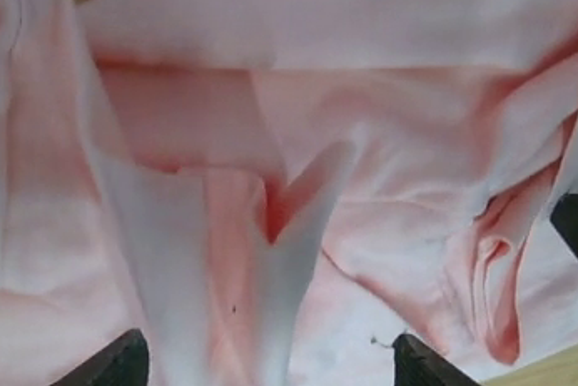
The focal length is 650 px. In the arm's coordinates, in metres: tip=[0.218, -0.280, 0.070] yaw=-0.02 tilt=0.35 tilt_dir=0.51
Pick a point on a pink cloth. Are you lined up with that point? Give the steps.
Pink cloth: at (316, 146)
Going straight down, the gripper lands at: (242, 286)
Offset right in the picture ≈ 0.027 m
Offset up in the picture ≈ 0.025 m
Picture right, in the arm's axes = (cos(yaw), sin(yaw)) = (cos(-0.02), sin(-0.02)) = (1.000, -0.020)
Picture up, in the arm's axes = (-sin(yaw), cos(yaw)) = (0.020, 1.000)
Move = offset right × picture right + offset up × picture up = 0.027 × (1.000, -0.020) + 0.025 × (0.020, 1.000) = (0.028, 0.024) m
Goal = tip + move = (0.218, -0.280) + (0.028, 0.024) = (0.246, -0.256) m
Length of the move = √(0.028² + 0.024²) = 0.037 m
Lined up (within 0.02 m)? 0.037 ≥ 0.02, so no
